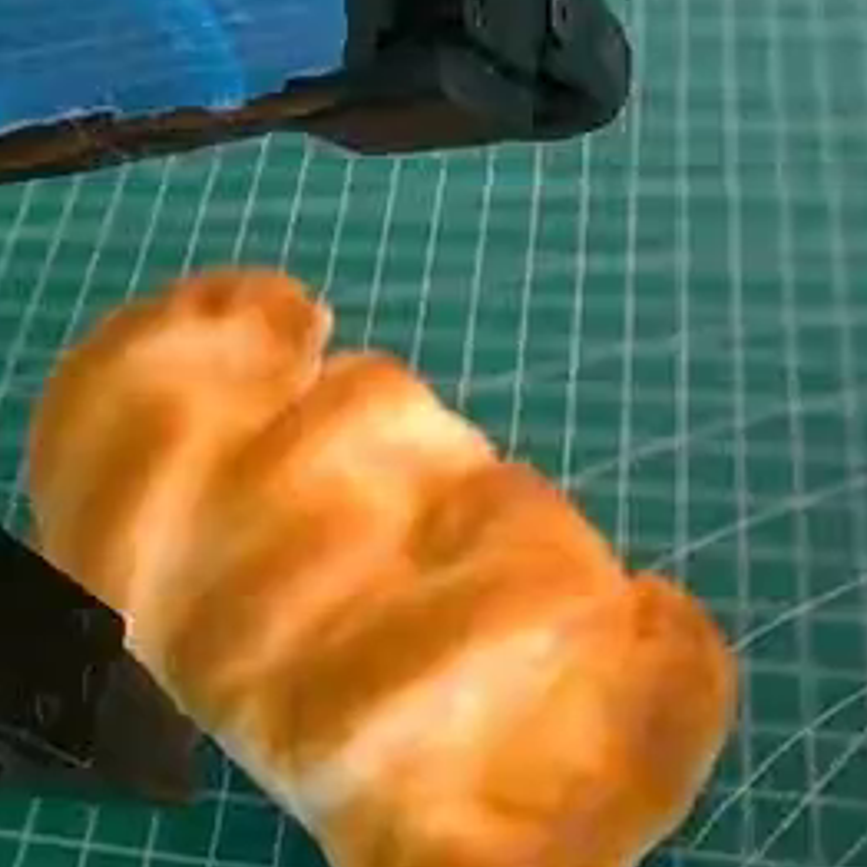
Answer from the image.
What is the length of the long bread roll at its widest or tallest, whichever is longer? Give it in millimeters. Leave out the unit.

107

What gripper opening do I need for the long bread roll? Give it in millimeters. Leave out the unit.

57

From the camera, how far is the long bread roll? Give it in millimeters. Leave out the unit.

166

